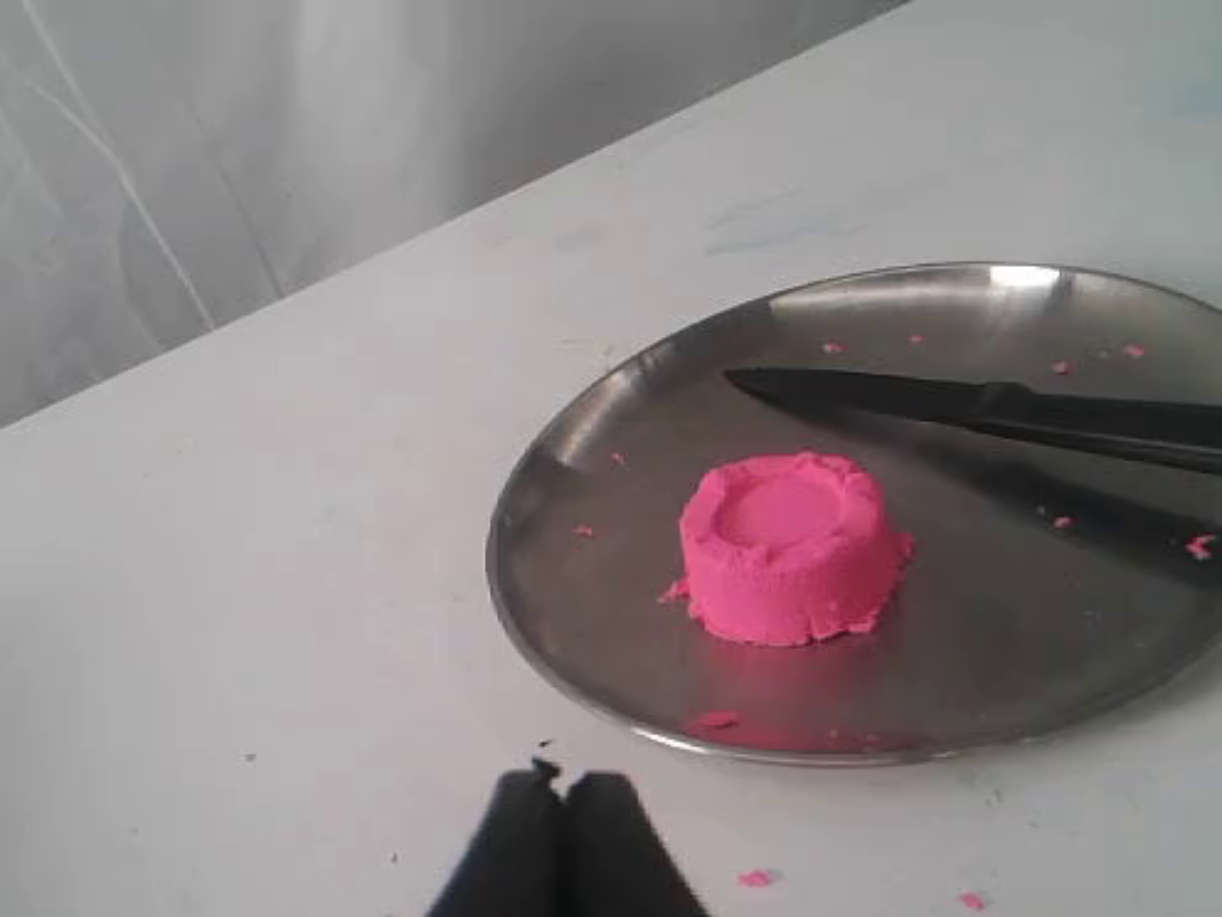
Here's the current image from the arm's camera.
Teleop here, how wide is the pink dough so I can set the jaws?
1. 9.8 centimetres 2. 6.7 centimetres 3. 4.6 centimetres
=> 2. 6.7 centimetres
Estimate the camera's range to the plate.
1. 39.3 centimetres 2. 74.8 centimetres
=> 1. 39.3 centimetres
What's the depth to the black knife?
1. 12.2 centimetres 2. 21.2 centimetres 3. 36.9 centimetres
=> 3. 36.9 centimetres
